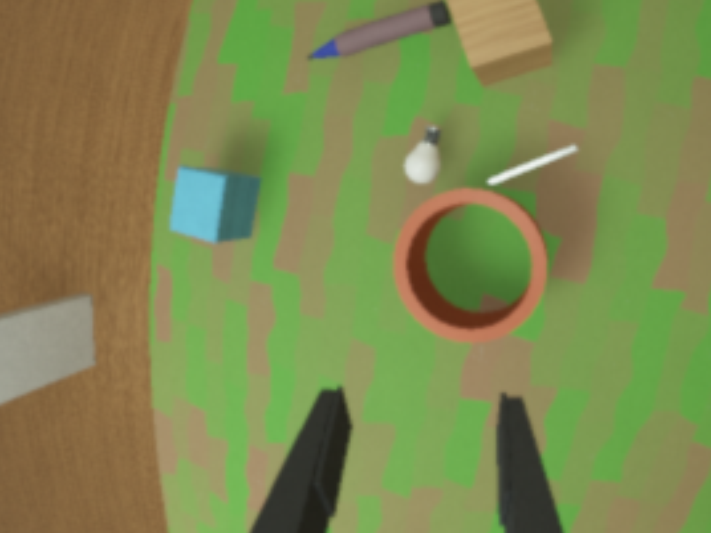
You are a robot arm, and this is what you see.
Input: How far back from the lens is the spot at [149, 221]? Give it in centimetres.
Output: 135.0 cm from the camera.
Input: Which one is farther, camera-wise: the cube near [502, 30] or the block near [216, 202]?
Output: The farther one is the block.
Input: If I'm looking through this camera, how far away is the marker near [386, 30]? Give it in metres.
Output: 0.311 m.
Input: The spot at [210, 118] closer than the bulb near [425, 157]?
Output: nope
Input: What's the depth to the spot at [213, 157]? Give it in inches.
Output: Approximately 15.7 in.
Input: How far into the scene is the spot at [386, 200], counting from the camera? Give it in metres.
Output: Close to 0.344 m.
